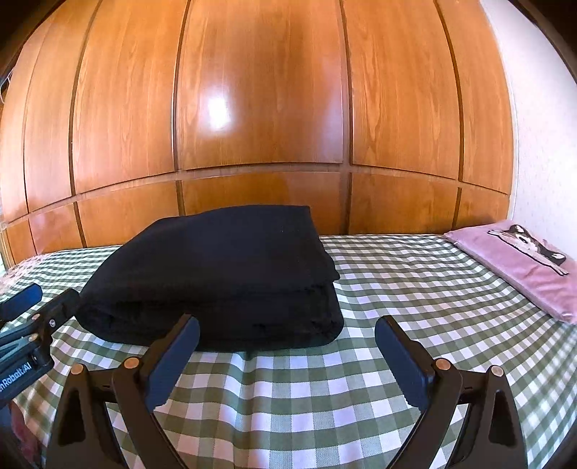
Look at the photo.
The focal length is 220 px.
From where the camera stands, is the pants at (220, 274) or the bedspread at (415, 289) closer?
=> The pants.
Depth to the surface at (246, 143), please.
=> ~44.4 centimetres.
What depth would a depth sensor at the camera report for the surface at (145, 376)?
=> ~5.6 centimetres.
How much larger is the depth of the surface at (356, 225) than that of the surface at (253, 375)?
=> ~37.9 centimetres.
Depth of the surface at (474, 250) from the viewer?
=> ~35.3 centimetres.
